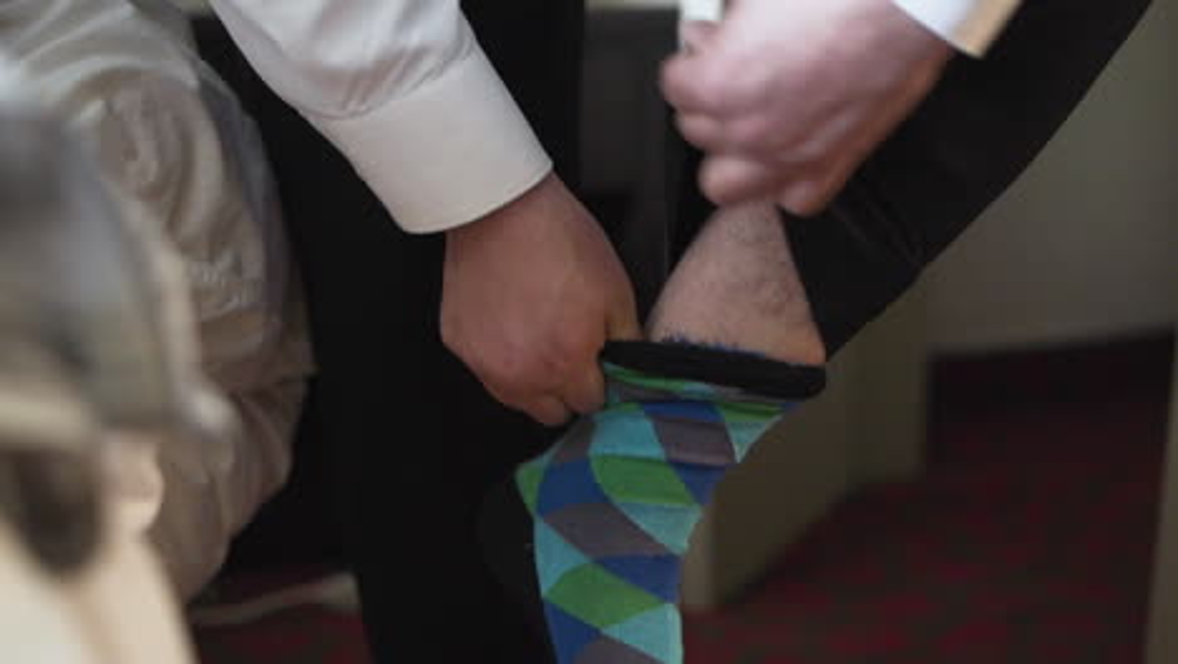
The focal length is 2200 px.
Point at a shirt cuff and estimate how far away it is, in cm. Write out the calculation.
Location: (444, 149)
Edge pixels: (346, 154), (537, 142)
Size in pixels = sqrt((537 - 346)^2 + (154 - 142)^2) = 191 px
Real size ≈ 9.4 cm
Distance from the camera = focal length * real size / size in pixels = 2200 * 9.4 / 191 = 108.3 cm
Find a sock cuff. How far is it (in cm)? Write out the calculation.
Location: (721, 368)
Edge pixels: (602, 350), (824, 386)
Size in pixels = sqrt((824 - 602)^2 + (386 - 350)^2) = 225 px
Real size ≈ 10.7 cm
Distance from the camera = focal length * real size / size in pixels = 2200 * 10.7 / 225 = 104.6 cm
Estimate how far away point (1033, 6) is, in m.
1.00
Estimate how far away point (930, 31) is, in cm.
96.1
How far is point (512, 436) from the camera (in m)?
1.28
